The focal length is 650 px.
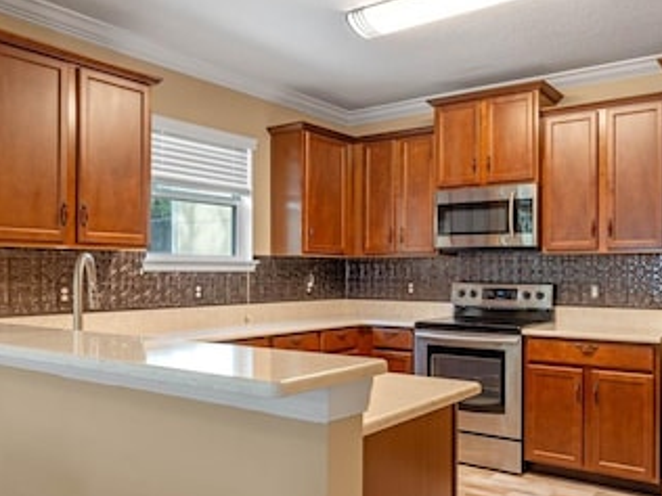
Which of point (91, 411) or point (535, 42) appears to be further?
point (535, 42)

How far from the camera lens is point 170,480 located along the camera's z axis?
5.29ft

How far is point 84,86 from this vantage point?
3.33m

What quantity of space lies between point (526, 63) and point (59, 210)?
116 inches

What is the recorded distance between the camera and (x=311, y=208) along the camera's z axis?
4.92m

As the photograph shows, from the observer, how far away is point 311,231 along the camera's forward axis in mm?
4914

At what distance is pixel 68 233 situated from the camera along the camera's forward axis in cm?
324

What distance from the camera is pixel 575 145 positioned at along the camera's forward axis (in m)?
4.20

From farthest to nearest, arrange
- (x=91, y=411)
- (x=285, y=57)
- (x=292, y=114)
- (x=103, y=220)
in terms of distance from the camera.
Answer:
(x=292, y=114)
(x=285, y=57)
(x=103, y=220)
(x=91, y=411)

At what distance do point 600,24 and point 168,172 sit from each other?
8.82ft

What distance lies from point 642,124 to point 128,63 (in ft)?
10.1

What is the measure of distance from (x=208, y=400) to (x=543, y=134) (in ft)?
11.4

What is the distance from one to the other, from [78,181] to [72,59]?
572 mm

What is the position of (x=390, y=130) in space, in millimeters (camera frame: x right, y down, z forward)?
(492, -930, 5332)

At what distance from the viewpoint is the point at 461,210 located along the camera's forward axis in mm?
4606

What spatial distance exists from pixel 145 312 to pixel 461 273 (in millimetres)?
2360

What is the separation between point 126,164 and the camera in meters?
3.51

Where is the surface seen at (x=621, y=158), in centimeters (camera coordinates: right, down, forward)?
(180, -55, 402)

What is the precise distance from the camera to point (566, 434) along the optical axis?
3794 millimetres

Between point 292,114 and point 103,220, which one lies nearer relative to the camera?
point 103,220

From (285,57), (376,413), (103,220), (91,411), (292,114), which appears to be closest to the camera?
(376,413)

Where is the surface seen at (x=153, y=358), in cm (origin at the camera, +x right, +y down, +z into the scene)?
(-41, 26, 152)

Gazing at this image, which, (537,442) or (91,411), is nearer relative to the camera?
(91,411)
